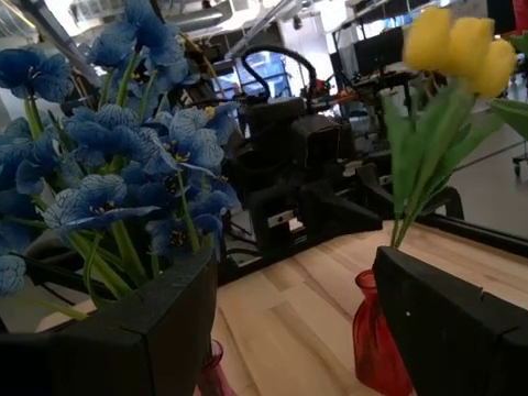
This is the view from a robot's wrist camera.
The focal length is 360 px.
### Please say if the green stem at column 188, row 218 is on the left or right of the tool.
It's left for the green stem at column 188, row 218.

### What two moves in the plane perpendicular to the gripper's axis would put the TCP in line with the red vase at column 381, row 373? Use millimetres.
It's 95 mm right and 208 mm down in the gripper's frame.

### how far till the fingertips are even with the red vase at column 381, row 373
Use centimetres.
15.4 cm or so.

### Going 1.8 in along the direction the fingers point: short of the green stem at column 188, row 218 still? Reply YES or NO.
YES.

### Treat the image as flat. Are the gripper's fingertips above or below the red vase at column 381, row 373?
The gripper's fingertips appear above the red vase at column 381, row 373 in the image.

